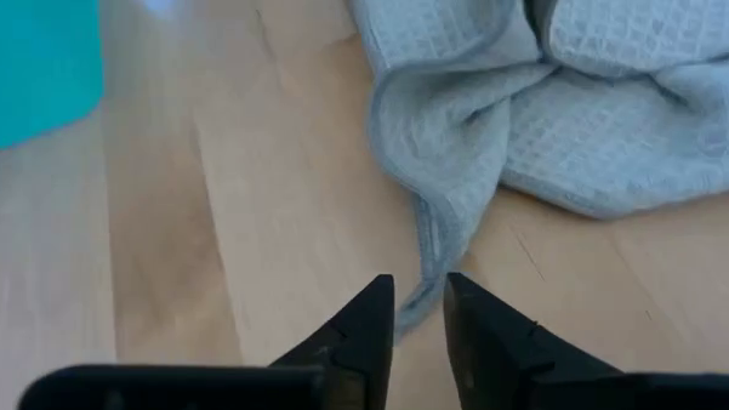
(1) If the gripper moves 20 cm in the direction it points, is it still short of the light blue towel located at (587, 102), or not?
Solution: No
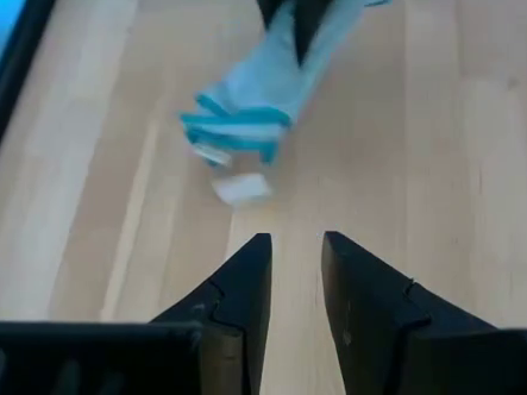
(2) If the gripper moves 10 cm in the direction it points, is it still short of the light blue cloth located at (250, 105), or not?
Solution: Yes
